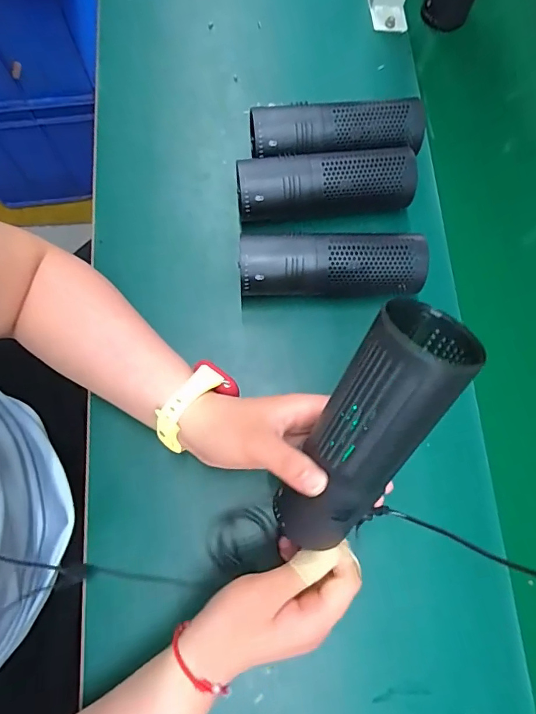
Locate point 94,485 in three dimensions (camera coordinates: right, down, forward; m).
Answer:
(-0.145, 0.108, 0.375)

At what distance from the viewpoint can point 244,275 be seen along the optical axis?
380 mm

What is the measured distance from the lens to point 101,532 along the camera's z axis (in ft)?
1.22

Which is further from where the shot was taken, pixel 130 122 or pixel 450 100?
pixel 450 100

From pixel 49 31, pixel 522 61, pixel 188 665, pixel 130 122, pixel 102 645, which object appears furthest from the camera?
pixel 522 61

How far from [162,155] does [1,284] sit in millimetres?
226

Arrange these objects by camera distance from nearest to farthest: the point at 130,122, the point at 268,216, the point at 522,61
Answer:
the point at 268,216, the point at 130,122, the point at 522,61

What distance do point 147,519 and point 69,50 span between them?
2.450 feet

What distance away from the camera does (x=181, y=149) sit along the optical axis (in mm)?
459

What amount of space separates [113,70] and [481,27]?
77.3 cm

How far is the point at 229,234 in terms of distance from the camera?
0.43m

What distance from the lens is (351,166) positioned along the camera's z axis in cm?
40.2

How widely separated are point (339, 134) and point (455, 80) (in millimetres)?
732

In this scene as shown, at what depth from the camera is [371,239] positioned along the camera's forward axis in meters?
0.38

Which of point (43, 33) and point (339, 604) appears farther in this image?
point (43, 33)

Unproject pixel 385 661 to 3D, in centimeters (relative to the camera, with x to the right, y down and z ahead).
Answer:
(9.4, 24.2, 35.7)

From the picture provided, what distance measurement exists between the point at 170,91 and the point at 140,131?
5.6cm

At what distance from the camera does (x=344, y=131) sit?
0.42 m

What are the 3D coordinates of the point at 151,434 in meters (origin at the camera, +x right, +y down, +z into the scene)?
(-0.098, 0.065, 0.378)

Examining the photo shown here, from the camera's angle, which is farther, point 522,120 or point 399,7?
point 522,120

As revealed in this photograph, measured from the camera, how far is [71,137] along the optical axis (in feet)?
3.24

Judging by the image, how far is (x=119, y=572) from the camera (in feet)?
1.21

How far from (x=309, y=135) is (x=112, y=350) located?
269 millimetres
